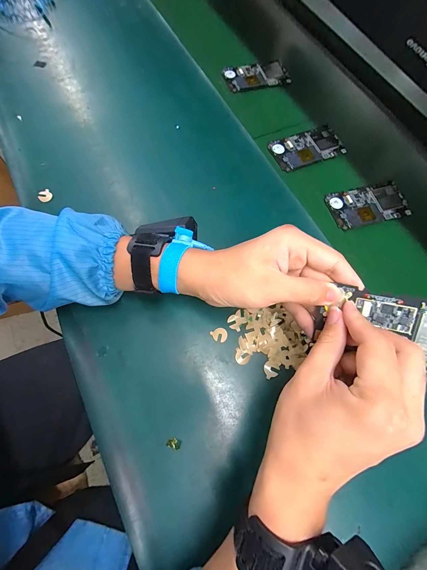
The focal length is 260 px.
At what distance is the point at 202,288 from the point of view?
242 mm

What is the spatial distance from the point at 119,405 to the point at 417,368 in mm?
271

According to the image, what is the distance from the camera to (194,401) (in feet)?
0.95

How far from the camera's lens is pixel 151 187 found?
0.39m

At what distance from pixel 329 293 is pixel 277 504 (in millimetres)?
159

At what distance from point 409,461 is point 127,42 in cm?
76.2

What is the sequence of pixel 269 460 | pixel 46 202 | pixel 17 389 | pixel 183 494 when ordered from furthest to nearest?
1. pixel 17 389
2. pixel 46 202
3. pixel 183 494
4. pixel 269 460

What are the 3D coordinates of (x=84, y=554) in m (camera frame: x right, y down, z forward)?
(-0.184, 0.382, 0.372)

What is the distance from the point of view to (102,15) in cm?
50.0

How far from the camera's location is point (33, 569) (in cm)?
34.4

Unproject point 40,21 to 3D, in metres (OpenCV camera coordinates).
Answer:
(-0.325, -0.493, 0.490)

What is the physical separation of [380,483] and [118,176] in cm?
50.2

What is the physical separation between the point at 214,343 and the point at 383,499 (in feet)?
0.77

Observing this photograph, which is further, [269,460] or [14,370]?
[14,370]

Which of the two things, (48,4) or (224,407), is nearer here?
(224,407)

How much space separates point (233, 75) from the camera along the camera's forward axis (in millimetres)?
496

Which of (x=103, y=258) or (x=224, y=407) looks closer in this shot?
(x=103, y=258)

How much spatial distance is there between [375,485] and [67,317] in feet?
1.27

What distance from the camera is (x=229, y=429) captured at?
27.9 cm

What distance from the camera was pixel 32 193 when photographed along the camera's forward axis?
0.37m

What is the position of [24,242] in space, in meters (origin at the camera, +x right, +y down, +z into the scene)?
(-0.190, -0.043, 0.264)

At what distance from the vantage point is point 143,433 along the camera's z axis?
0.900 feet

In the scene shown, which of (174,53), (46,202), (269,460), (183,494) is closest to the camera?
(269,460)
